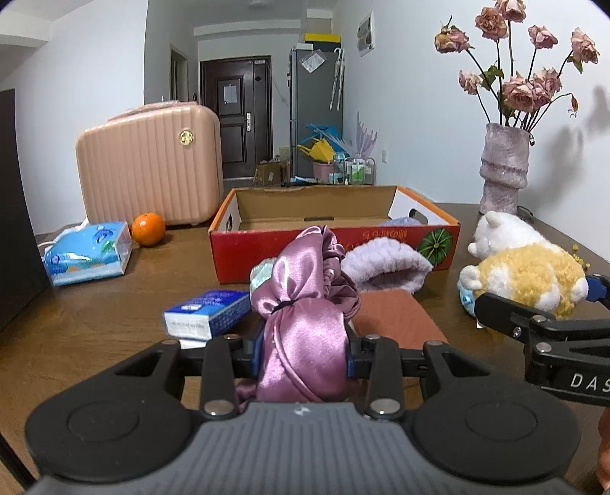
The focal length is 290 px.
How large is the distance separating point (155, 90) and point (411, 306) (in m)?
3.15

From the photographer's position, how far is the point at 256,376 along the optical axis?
0.329 feet

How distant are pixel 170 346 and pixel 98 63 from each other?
320.9 cm

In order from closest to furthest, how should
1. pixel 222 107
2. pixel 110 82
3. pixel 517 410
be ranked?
pixel 517 410, pixel 110 82, pixel 222 107

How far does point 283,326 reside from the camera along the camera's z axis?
11.6 cm

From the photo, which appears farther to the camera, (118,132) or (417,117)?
(417,117)

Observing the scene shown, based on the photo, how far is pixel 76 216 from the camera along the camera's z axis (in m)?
2.40

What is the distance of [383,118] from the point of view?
1.80 metres

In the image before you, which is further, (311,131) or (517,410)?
(311,131)

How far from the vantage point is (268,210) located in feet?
1.76

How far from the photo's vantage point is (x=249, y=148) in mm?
4502

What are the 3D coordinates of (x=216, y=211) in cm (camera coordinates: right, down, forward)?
(-17.1, -8.6, 53.9)

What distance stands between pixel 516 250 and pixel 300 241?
13.1cm

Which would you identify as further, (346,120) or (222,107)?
(222,107)

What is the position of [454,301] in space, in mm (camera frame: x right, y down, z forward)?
(182, 57, 306)

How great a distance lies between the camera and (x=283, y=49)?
3738mm

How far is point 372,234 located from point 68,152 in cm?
326.4

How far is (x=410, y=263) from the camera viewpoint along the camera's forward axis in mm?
287

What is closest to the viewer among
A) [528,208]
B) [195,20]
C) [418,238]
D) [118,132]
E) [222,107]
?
[418,238]

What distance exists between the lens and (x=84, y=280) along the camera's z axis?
0.34 metres

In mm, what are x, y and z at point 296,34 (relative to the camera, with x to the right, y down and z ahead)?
(-119, -3541, 3584)

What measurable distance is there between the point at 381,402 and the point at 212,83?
16.496 feet

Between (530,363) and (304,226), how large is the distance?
467mm
